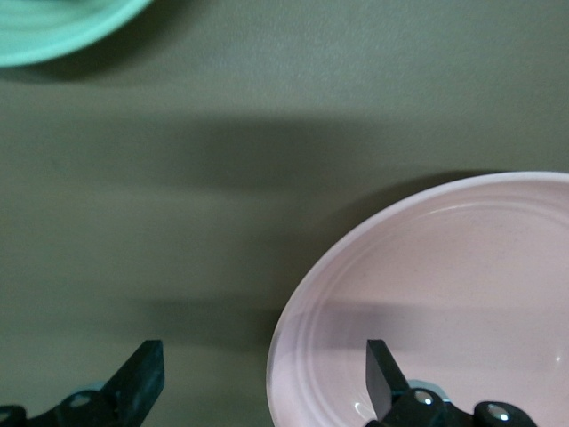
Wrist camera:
For the fingers to point straight at the blue plate at pixel (x=40, y=30), how much horizontal and vertical travel is needed, in m? Format: JSON Count left and up as positive.
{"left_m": 0.079, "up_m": 0.133}

How should the jaws travel relative to themselves to get to the pink plate at pixel (x=453, y=275), in m? Format: JSON Use signs: + is left and up and forward.
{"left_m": -0.088, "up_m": 0.036, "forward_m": -0.002}

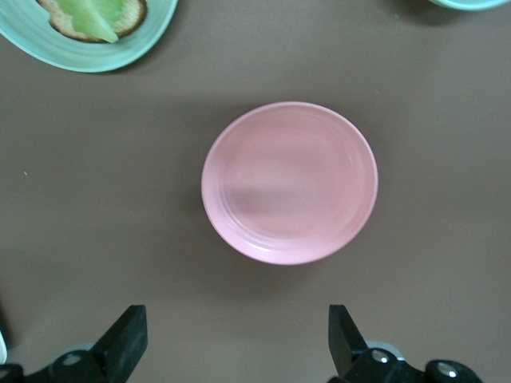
For the fingers to point straight at the blue plate at pixel (x=24, y=19), how much horizontal and vertical travel is needed, in m? Format: JSON Use signs: + is left and up.
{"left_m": 0.210, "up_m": 0.216}

How should the jaws travel relative to themselves to get to the pink plate at pixel (x=290, y=175), in m? Format: JSON Use signs: + is left and up and forward.
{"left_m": -0.048, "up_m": 0.068, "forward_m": 0.207}

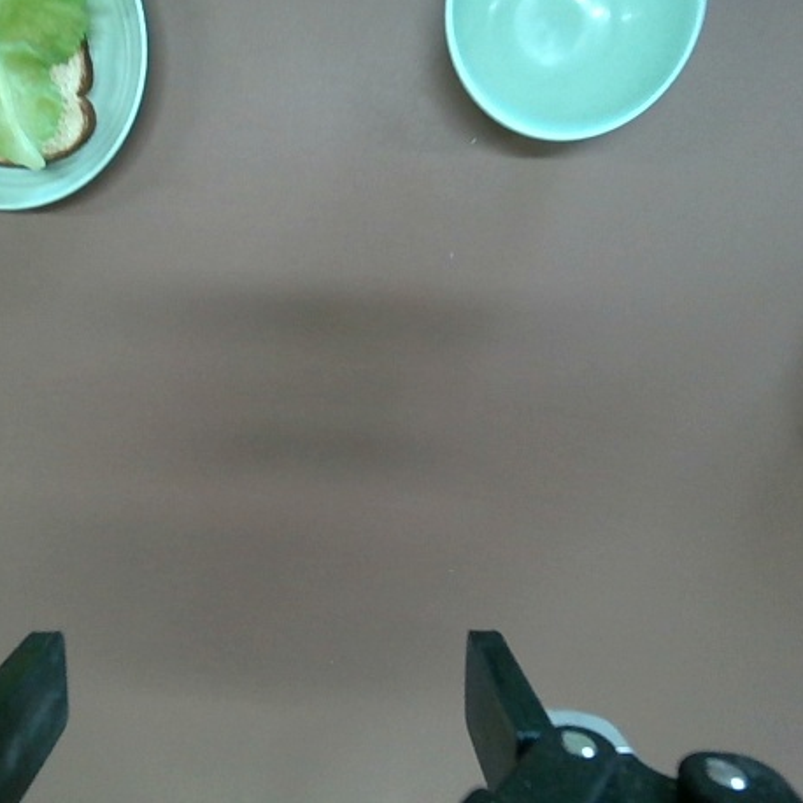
For the fingers to point straight at the blue plate at pixel (x=563, y=48), how much horizontal and vertical travel is needed, in m? Format: JSON Use signs: + is left and up.
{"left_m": -0.161, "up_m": 0.244}

